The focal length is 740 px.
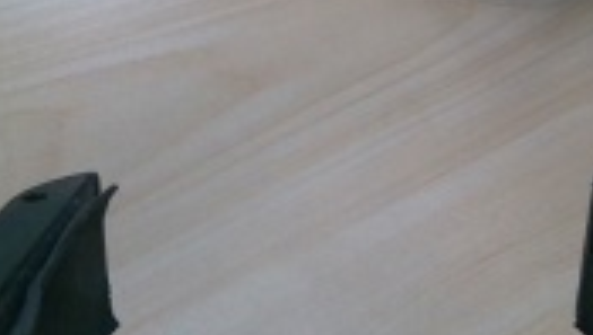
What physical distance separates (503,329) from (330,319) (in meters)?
0.04

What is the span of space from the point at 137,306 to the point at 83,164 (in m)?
0.04

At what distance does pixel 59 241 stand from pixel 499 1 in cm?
19.4

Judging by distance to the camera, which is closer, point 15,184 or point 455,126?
point 15,184

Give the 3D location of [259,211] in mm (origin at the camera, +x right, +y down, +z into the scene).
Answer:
(-9, 11, 181)

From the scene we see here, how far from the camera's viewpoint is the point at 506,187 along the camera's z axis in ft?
0.65

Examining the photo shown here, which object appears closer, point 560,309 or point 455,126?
point 560,309

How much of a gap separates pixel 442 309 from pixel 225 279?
0.05 metres

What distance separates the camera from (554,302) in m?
0.18

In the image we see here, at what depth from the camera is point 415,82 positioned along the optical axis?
0.709 ft

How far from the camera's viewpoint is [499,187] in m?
0.20

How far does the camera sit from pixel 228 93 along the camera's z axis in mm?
202

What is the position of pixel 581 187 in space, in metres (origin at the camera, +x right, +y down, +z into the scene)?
(0.077, 0.006, 0.202)

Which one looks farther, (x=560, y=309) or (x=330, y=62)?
(x=330, y=62)

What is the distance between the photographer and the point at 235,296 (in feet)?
0.55

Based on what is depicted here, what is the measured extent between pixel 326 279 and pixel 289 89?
60 mm

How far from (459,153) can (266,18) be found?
0.232 ft

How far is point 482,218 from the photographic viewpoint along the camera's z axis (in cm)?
19.0

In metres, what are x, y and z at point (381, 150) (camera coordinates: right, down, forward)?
(0.023, -0.004, 0.198)

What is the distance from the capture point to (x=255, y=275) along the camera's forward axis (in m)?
0.17

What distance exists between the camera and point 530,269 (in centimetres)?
18.3
